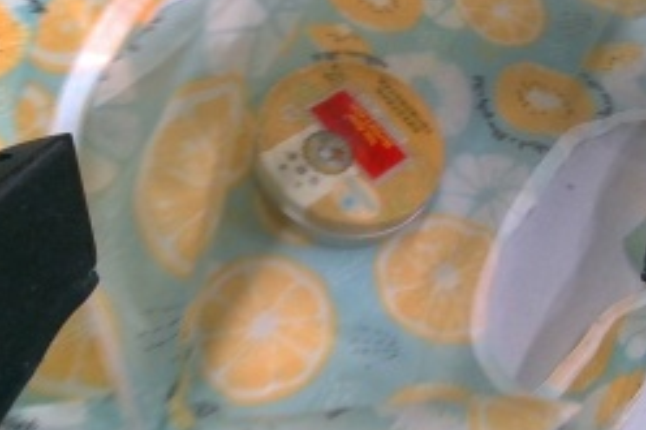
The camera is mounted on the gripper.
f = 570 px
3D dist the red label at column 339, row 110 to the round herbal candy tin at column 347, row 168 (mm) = 25
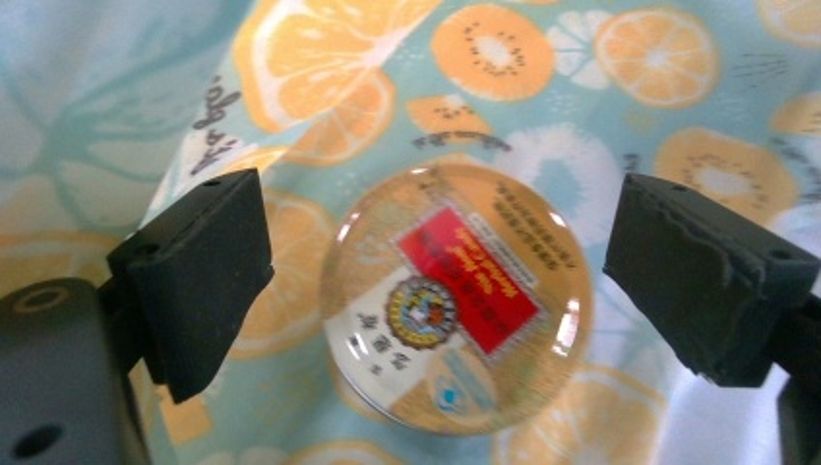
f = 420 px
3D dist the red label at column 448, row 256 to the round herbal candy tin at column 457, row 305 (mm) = 13
